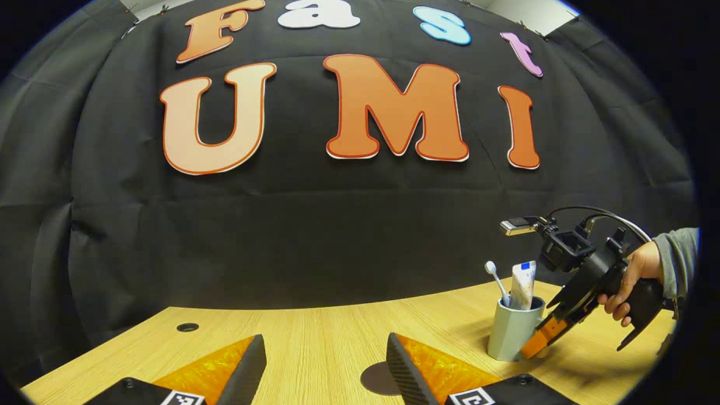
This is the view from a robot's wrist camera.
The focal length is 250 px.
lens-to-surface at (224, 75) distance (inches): 19.2
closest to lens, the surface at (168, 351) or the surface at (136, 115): surface at (168, 351)
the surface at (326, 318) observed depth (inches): 20.6
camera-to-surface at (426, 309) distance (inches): 22.0
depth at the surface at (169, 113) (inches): 18.2
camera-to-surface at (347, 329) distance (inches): 18.3
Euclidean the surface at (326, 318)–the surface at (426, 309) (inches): 10.0
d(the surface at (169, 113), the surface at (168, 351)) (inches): 25.0
